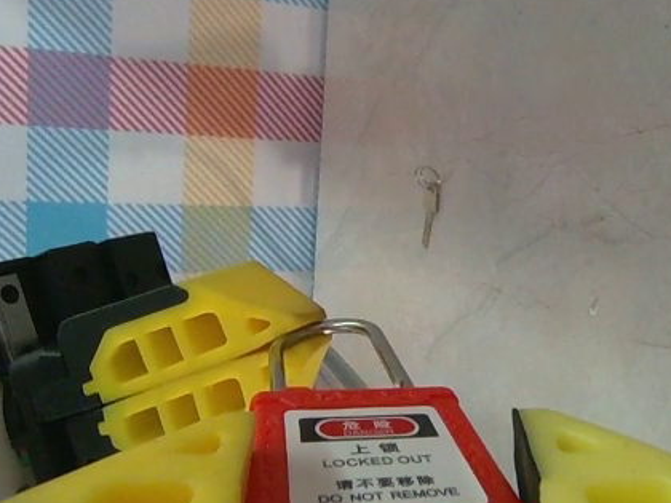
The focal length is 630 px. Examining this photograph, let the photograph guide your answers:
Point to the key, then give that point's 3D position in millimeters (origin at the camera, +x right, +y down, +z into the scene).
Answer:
(427, 208), at (74, -35, 499)

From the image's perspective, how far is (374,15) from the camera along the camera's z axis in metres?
0.606

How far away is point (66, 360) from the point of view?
0.182m

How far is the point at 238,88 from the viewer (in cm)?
78.9

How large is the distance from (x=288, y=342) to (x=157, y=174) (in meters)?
0.653

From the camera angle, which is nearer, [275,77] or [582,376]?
[582,376]

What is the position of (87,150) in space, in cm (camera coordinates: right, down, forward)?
(-29.1, -11.9, 74.9)

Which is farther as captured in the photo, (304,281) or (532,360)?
(304,281)

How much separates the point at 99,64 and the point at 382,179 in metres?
0.382

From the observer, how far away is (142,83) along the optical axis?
0.754m

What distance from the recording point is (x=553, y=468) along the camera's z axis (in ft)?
0.236

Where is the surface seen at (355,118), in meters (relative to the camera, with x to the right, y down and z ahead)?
(0.022, -0.141, 0.659)

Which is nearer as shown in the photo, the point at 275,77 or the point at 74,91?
the point at 74,91

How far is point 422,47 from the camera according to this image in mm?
506

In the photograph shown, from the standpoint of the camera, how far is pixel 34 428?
0.620 ft

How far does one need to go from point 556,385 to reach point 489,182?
0.452 feet

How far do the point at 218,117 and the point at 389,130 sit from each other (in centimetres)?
29.5

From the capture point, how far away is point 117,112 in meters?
0.752

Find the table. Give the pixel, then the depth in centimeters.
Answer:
[639,63], 28.2 centimeters
